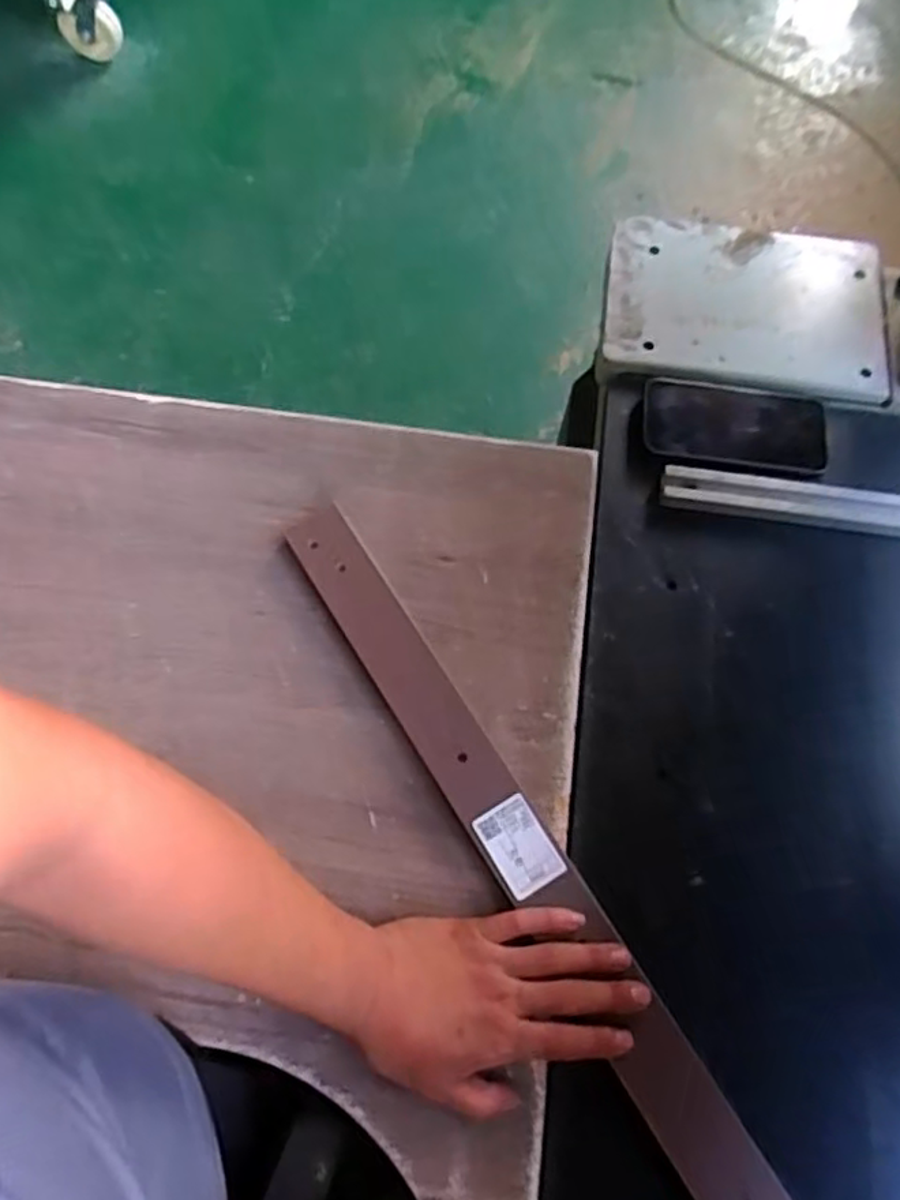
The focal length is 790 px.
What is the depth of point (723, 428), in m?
0.665
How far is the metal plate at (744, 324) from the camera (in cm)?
72.2
